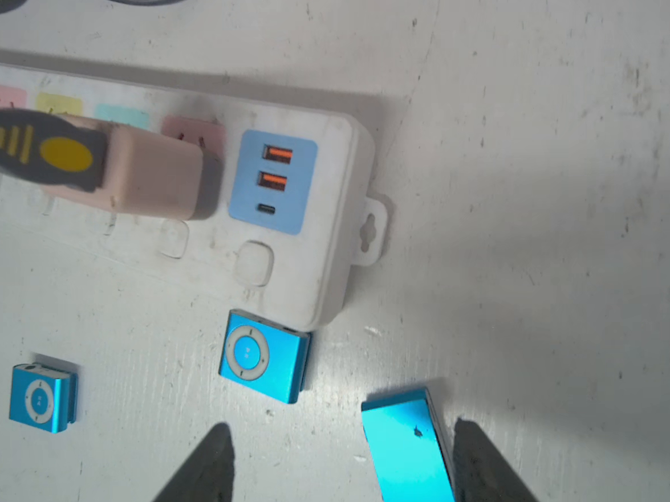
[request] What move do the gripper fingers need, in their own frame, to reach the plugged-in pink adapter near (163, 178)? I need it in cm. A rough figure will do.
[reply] 5 left / 4 up / 6 forward
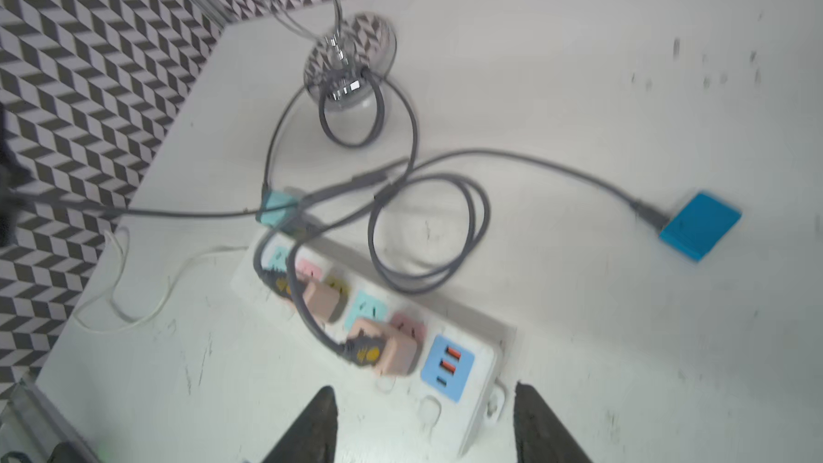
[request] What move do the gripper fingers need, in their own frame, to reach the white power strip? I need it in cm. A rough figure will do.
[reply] 3 right / 12 down / 8 forward
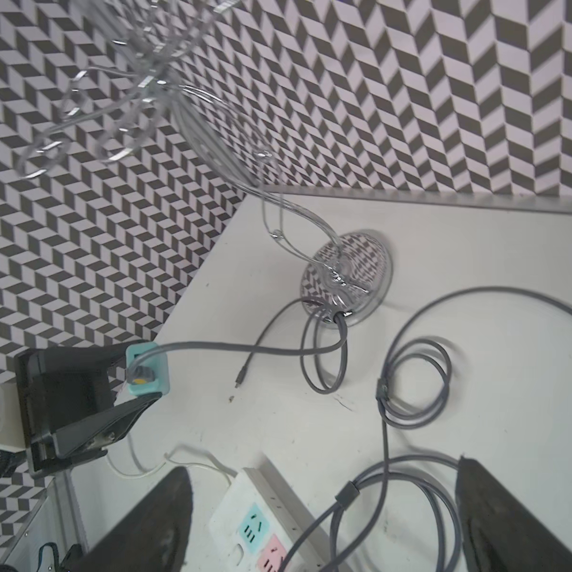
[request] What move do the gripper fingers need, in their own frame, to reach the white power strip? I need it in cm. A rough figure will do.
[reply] 5 left / 28 down / 14 forward
